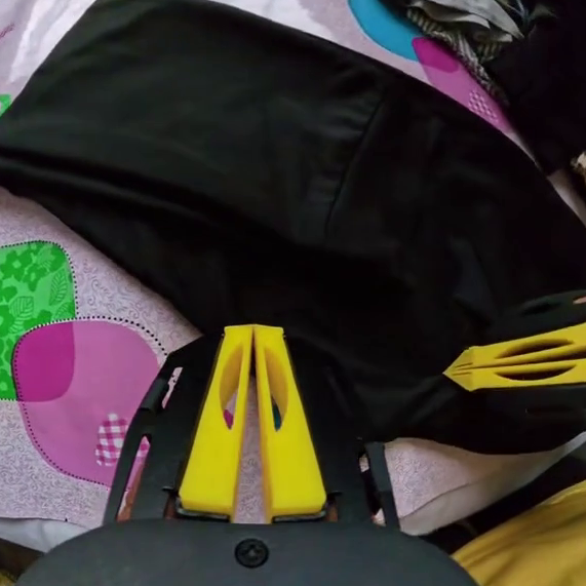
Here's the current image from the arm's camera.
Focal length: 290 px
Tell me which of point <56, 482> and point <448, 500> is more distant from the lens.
My answer is point <448, 500>.
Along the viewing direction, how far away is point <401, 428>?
It's 22.5 centimeters away.
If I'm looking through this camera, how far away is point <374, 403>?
It's 22.4 centimeters away.
